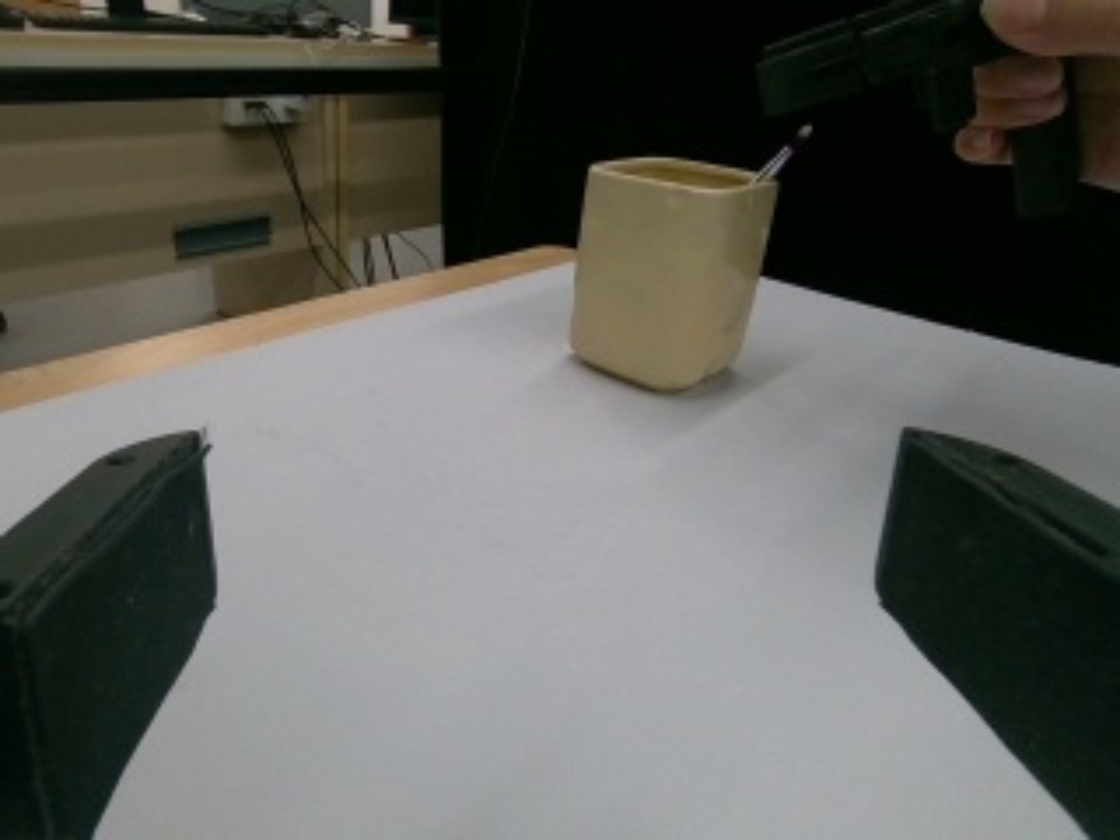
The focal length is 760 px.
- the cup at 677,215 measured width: 9 centimetres
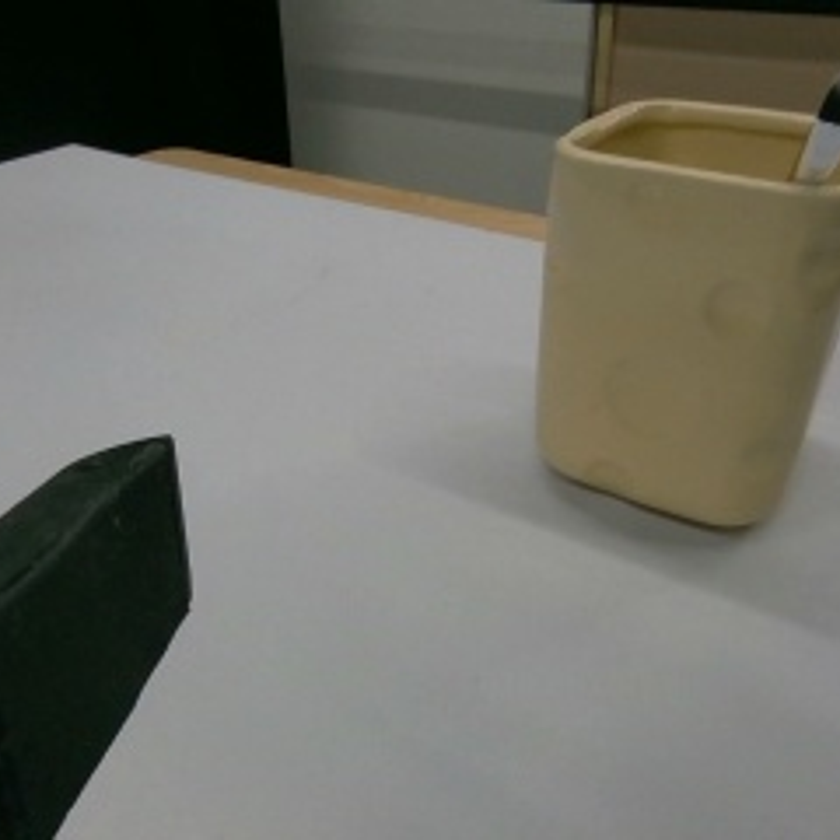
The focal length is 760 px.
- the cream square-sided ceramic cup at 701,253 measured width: 8 centimetres
